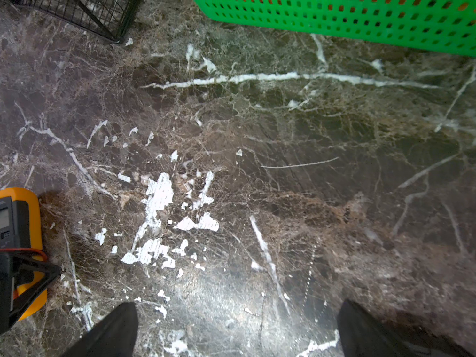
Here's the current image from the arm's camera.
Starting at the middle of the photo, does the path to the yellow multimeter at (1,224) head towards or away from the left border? towards
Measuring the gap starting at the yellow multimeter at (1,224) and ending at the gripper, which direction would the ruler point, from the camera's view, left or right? right
